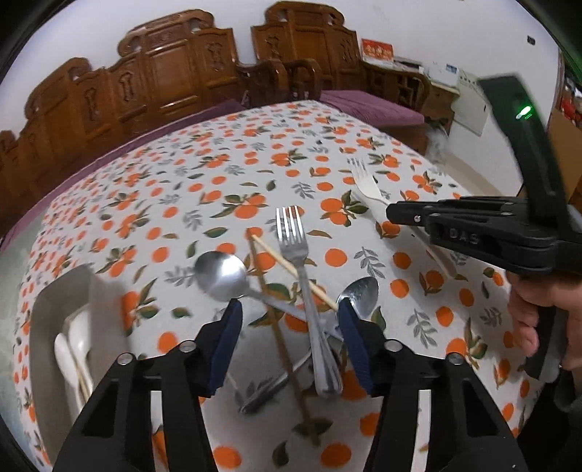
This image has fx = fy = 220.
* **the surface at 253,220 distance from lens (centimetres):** 24
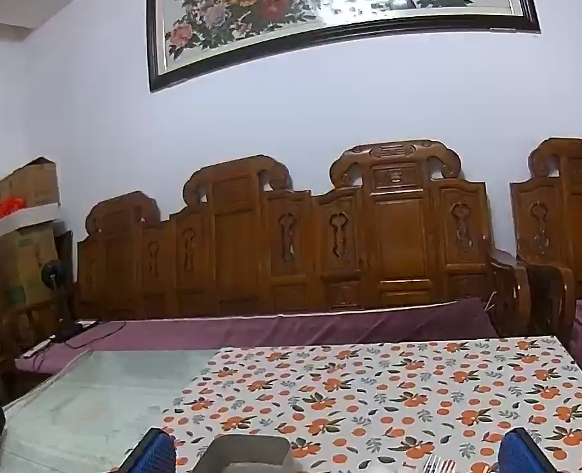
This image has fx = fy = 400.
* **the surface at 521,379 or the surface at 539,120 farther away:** surface at 539,120
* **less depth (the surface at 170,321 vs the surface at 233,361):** surface at 233,361
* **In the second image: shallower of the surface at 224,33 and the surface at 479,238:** surface at 479,238
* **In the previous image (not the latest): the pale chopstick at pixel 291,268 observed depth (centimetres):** 20
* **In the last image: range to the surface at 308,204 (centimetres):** 166
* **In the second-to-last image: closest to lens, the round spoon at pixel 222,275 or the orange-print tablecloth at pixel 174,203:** round spoon
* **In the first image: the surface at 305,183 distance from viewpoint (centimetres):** 28
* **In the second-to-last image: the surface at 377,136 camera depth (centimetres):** 39
